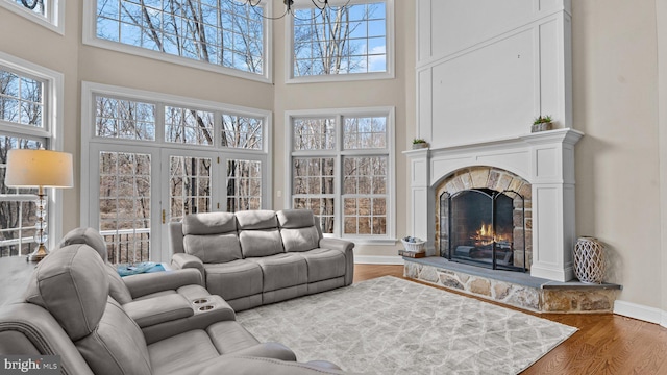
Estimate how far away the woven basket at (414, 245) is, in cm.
487.1
